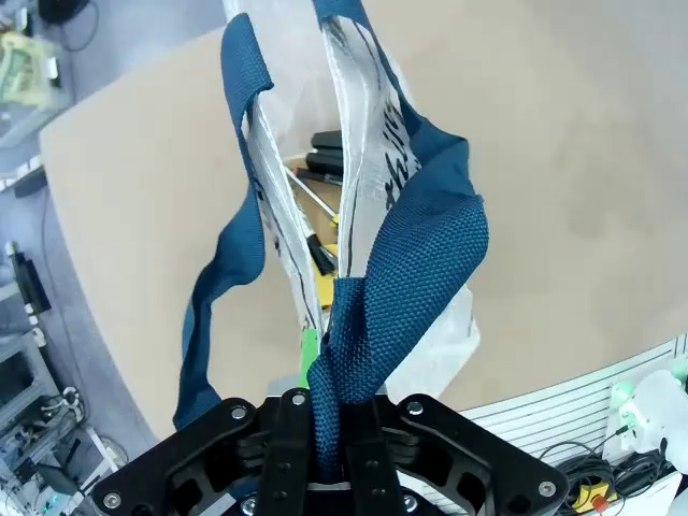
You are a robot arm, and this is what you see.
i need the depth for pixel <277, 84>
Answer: Pixel <277, 84> sits about 16.9 inches away.
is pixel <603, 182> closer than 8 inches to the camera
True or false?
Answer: false
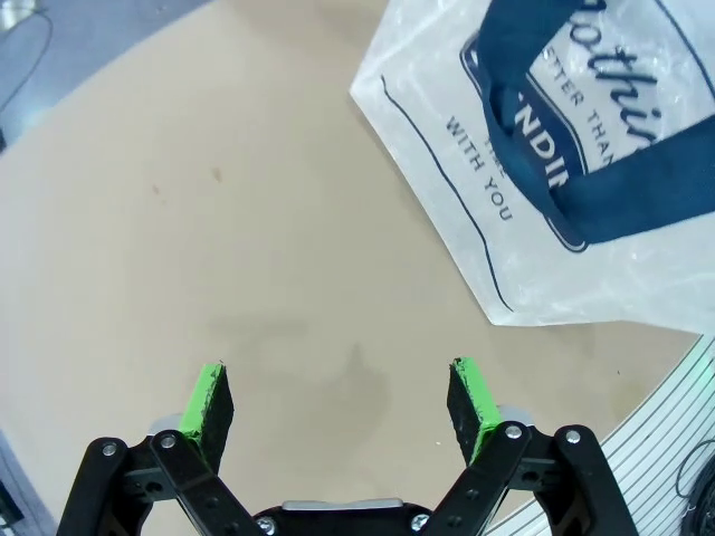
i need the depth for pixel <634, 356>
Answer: Pixel <634, 356> sits about 13.4 inches away.
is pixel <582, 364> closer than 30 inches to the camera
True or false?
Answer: true
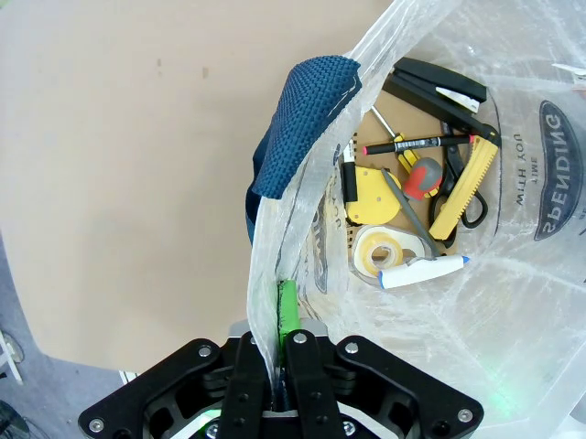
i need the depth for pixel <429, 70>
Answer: Pixel <429, 70> sits about 12.1 inches away.
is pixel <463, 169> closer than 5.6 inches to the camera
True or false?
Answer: false
